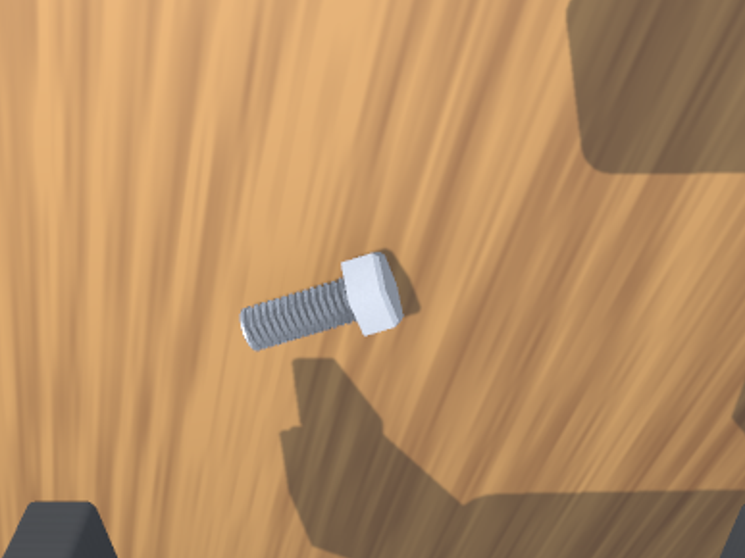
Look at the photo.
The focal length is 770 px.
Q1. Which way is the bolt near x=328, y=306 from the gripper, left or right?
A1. Hmm, left.

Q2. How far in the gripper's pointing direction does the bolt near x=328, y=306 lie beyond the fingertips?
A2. Around 7.9 centimeters to go.

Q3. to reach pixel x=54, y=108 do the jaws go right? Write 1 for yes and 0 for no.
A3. 0

